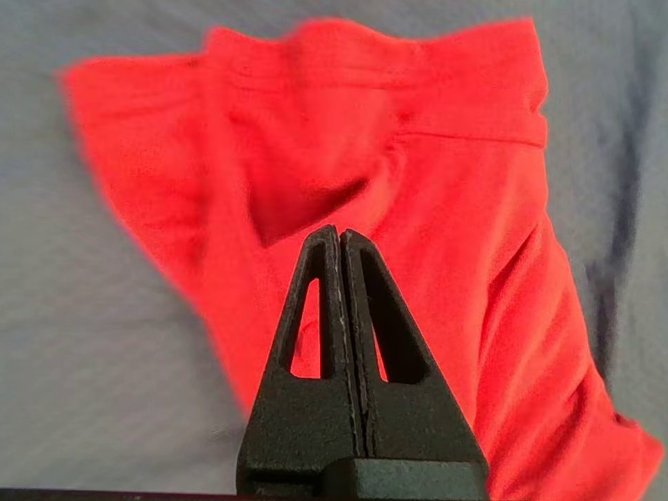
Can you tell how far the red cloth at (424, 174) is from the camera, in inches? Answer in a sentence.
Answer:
The red cloth at (424, 174) lies at roughly 8.9 inches from the camera.
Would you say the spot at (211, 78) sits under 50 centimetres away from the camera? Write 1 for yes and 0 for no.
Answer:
1
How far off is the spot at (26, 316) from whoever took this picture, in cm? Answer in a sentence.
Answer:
From the lens, the spot at (26, 316) is about 17.4 centimetres away.
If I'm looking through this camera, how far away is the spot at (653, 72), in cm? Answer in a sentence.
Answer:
The spot at (653, 72) appears at a camera distance of 32.9 centimetres.
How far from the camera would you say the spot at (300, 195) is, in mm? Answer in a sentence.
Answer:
The distance from the camera to the spot at (300, 195) is 205 millimetres.
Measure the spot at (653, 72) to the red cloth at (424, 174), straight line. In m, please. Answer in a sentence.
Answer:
The real-world distance between the spot at (653, 72) and the red cloth at (424, 174) is approximately 0.220 metres.
